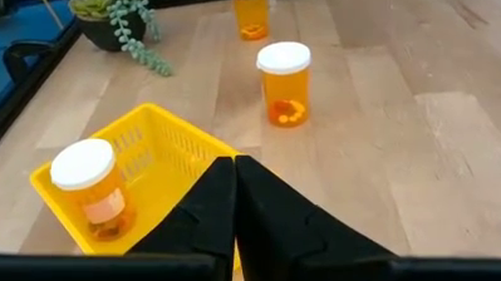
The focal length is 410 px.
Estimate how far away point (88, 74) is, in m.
0.54
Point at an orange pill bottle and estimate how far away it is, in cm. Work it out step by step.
Pixel: (84, 172)
Edges: (74, 143), (109, 240)
Apparent size = √((109 - 74)² + (240 - 143)²) = 103 px
Physical size ≈ 7.5 cm
Distance = focal length · physical size / apparent size = 410 · 7.5 / 103 = 29.9 cm
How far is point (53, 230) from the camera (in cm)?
32.5
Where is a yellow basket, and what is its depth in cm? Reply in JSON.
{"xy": [165, 149], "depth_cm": 35.0}
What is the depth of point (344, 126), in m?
0.36
